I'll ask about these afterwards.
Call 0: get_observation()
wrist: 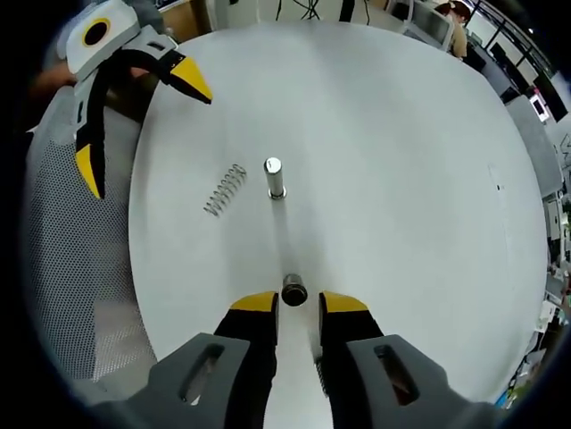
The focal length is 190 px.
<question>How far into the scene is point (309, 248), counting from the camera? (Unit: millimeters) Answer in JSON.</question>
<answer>{"estimate_mm": 162}</answer>
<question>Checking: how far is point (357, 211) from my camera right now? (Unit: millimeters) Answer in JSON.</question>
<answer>{"estimate_mm": 171}</answer>
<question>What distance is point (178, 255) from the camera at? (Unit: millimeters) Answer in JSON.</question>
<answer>{"estimate_mm": 157}</answer>
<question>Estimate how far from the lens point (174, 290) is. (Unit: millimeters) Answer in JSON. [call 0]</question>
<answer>{"estimate_mm": 148}</answer>
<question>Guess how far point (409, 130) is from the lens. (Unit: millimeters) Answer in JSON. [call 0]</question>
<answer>{"estimate_mm": 199}</answer>
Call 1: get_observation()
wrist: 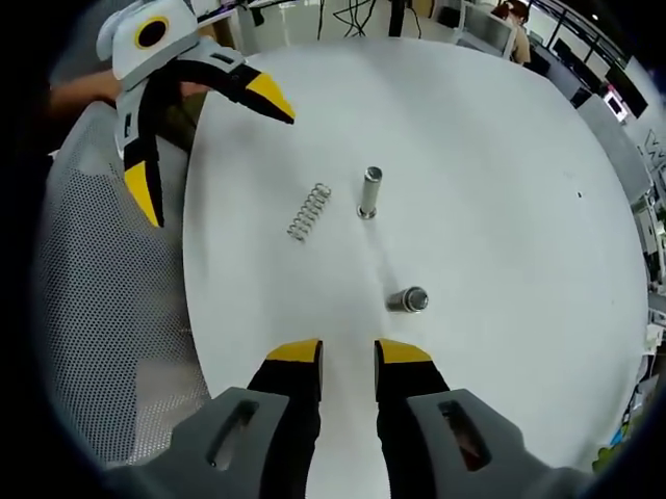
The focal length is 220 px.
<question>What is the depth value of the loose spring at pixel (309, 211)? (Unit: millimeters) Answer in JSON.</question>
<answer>{"estimate_mm": 191}</answer>
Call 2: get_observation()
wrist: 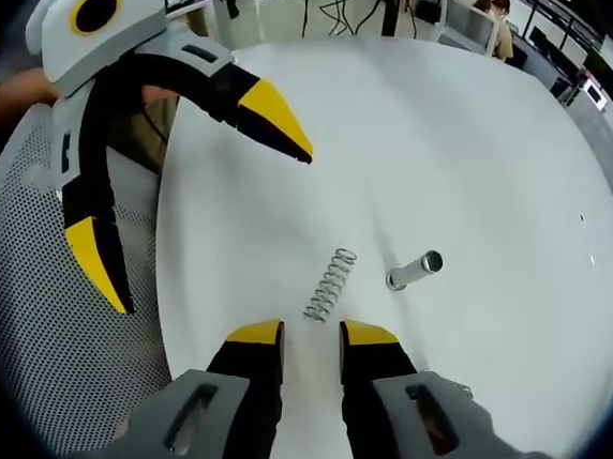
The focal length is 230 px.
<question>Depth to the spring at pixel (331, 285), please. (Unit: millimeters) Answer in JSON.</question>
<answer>{"estimate_mm": 152}</answer>
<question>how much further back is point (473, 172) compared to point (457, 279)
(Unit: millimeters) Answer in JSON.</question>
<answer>{"estimate_mm": 38}</answer>
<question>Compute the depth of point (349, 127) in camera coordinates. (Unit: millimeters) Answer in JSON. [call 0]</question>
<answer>{"estimate_mm": 194}</answer>
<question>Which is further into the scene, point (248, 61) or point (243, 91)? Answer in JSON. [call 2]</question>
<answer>{"estimate": "point (248, 61)"}</answer>
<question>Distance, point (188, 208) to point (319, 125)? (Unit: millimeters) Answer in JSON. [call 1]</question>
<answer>{"estimate_mm": 174}</answer>
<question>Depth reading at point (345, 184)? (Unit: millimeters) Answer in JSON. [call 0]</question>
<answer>{"estimate_mm": 177}</answer>
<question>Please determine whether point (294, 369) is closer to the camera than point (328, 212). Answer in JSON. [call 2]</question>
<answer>{"estimate": true}</answer>
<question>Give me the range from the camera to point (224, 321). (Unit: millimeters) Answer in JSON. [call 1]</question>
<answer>{"estimate_mm": 162}</answer>
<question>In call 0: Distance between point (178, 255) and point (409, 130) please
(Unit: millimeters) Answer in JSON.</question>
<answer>{"estimate_mm": 305}</answer>
